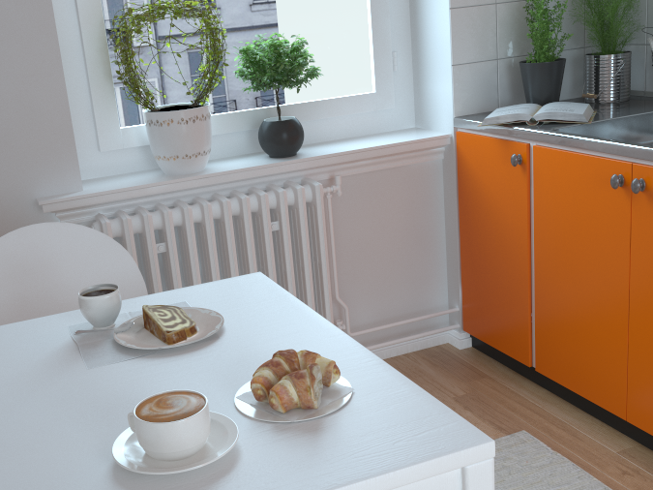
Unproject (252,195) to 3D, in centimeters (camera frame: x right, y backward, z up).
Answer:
(-24, -278, 16)

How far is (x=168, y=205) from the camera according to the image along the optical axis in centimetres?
274

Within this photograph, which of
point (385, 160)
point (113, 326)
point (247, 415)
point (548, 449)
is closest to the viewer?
point (247, 415)

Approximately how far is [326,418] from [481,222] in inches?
76.5

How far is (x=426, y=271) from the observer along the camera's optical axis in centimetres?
321

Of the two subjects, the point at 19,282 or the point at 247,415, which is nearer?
the point at 247,415

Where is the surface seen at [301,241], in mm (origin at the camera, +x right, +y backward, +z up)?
(-84, -2833, 11)

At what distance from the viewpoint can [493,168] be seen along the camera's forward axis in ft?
9.35

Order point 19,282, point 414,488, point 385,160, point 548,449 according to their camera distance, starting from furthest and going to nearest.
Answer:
point 385,160, point 548,449, point 19,282, point 414,488

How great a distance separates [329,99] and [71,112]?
902 millimetres

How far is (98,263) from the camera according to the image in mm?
1992

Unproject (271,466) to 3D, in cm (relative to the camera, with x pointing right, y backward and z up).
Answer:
(-7, -102, -27)

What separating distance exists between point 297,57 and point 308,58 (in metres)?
0.22

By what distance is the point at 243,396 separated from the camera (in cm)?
121

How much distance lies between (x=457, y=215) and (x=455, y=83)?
0.47 m

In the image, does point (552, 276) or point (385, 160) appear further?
point (385, 160)

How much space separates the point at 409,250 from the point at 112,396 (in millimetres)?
2025

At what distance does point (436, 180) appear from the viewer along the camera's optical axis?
315 centimetres

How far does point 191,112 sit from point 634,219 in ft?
4.34

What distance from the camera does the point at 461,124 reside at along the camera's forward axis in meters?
2.98

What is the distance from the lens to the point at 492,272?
2968mm

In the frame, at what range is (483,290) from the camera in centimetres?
304

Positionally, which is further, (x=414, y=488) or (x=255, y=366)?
(x=255, y=366)
